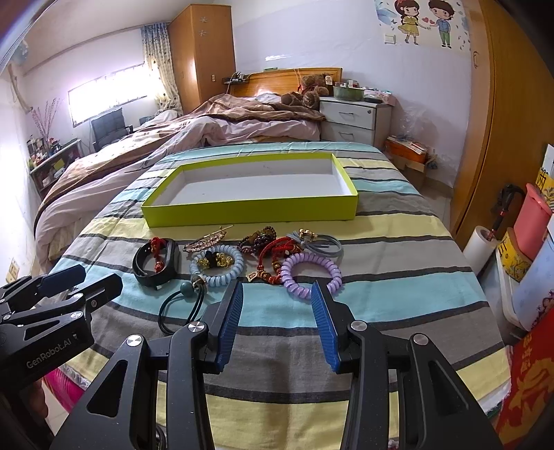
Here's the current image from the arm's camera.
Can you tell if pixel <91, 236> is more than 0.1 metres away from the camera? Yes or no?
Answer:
yes
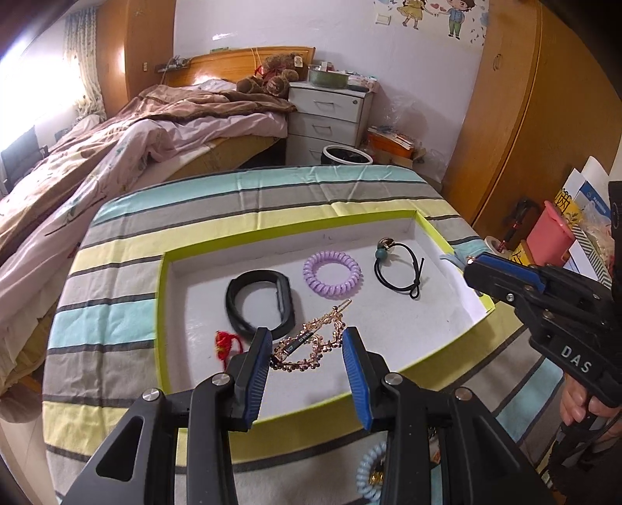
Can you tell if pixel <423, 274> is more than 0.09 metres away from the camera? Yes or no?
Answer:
yes
